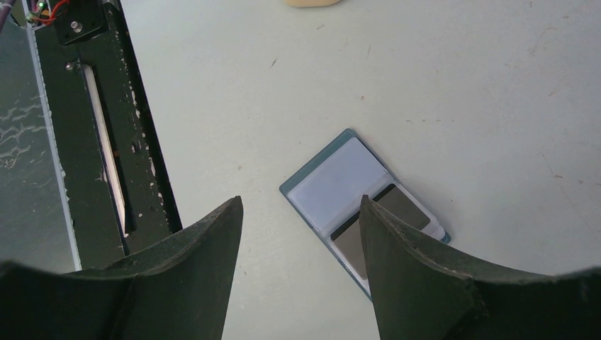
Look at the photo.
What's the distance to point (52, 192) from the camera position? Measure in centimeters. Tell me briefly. Estimated at 38.2 centimetres.
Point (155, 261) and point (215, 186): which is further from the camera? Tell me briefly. Point (215, 186), by depth.
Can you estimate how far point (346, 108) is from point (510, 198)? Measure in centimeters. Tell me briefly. Best guess: 19.4 centimetres.
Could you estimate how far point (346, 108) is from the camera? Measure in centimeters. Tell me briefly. About 34.8 centimetres.
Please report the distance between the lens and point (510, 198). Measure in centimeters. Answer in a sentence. That's 30.7 centimetres.
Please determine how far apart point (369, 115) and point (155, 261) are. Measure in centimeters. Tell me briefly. Around 30.2 centimetres.
